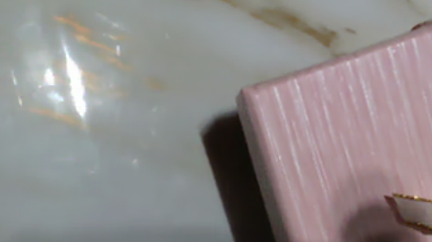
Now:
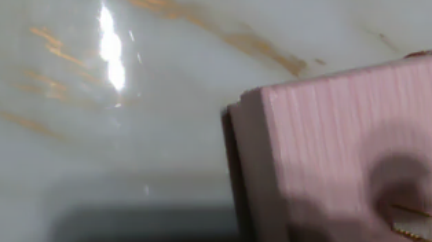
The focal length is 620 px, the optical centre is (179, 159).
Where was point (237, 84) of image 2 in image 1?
[265, 61]
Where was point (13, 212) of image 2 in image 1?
[47, 211]
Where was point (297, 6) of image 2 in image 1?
out of view
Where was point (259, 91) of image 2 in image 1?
moved
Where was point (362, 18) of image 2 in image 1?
out of view
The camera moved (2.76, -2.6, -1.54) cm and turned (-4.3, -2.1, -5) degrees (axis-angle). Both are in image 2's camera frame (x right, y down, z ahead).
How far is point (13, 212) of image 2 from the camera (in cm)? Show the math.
Same point in image 1: (47, 211)
Lens distortion: small
With the camera's turn undone = (47, 211) rotated by (4.3, 2.1, 5) degrees = (69, 154)
Shift in y = 154 - 212 = -58 px
Pixels from centre = 154 - 159 = -5 px
Depth = (focal length * move down - pixels from centre * move ahead) / shift = (620 * (-2.6) - (-5) * (-1.54)) / (-58) = (-1612 - 7.7) / (-58) = -1619.7 / (-58) = 27.9 cm
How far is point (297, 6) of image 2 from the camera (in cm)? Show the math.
Same point in image 1: out of view, so can't triangulate
Depth by eye ≈ 28.9 cm
